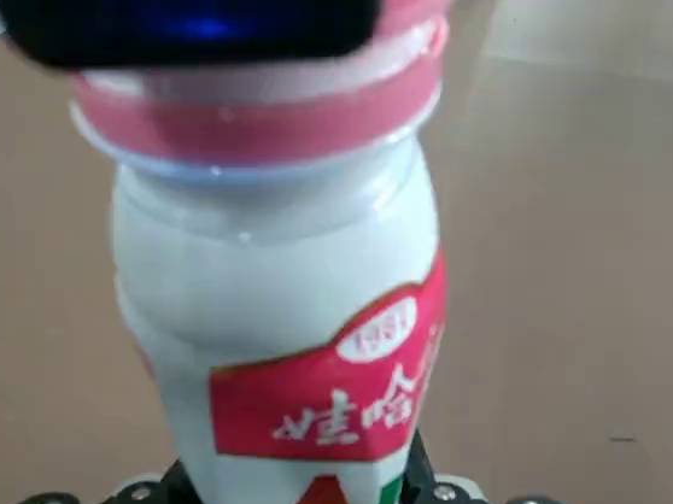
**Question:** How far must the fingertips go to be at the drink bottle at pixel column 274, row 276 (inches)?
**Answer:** 5 inches

